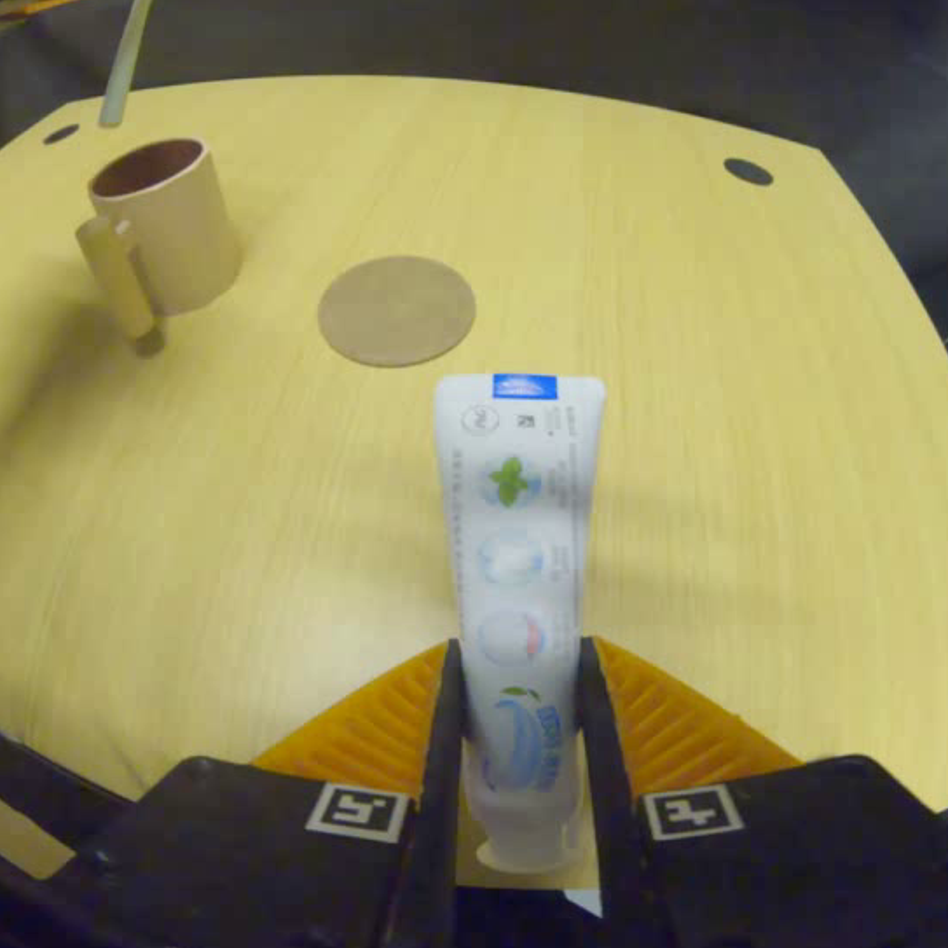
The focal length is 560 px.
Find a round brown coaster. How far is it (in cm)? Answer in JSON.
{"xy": [397, 309], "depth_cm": 32.0}
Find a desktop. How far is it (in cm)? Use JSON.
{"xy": [196, 510], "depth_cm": 23.2}
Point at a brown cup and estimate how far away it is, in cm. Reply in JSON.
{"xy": [166, 222], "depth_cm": 24.7}
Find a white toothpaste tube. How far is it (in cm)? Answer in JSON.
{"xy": [517, 528], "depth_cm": 11.9}
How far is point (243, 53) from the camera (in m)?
0.524
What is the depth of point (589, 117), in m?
0.526
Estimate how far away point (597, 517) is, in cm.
25.5
